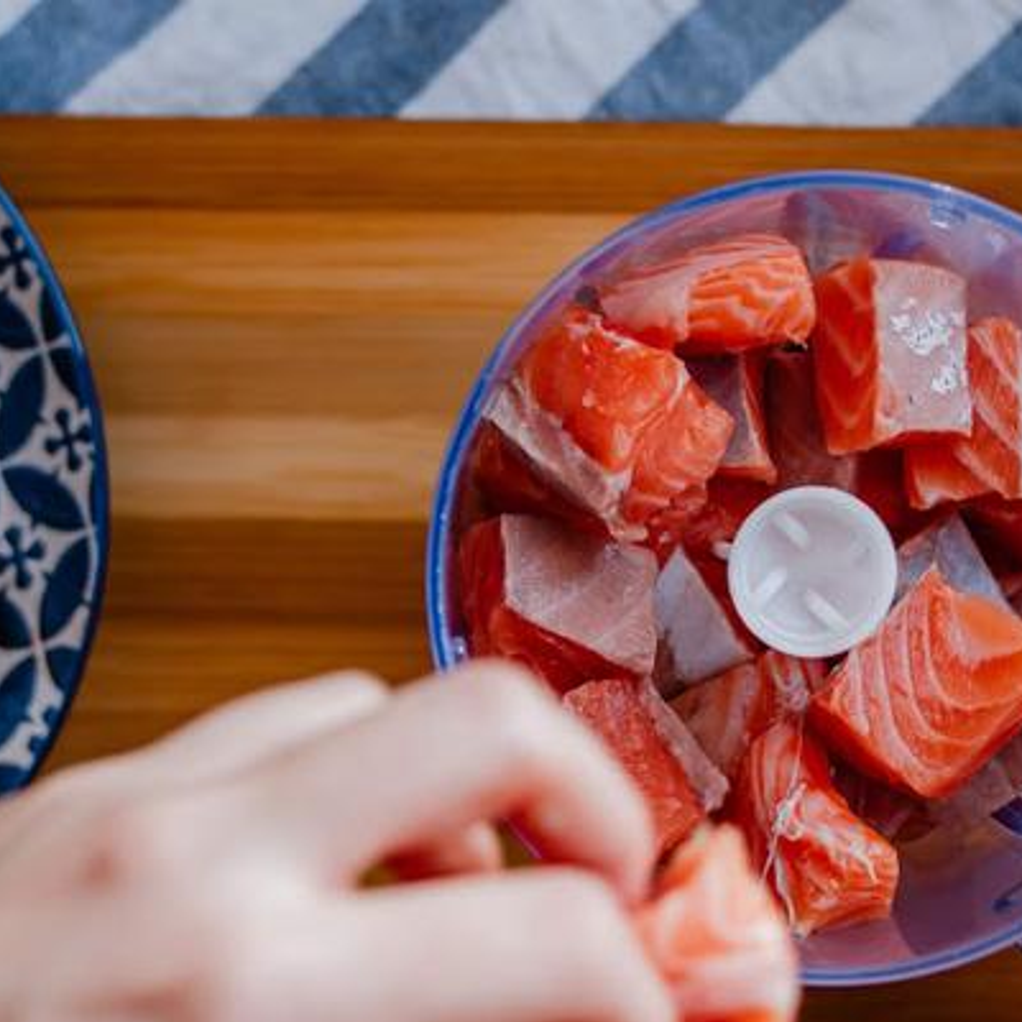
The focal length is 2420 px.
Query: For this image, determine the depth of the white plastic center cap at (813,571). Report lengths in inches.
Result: 17.7 in
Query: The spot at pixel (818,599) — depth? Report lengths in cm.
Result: 45.1 cm
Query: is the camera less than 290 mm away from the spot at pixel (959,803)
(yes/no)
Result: no
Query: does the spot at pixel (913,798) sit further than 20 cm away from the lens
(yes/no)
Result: yes
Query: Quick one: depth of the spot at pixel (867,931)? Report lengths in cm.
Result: 43.9 cm
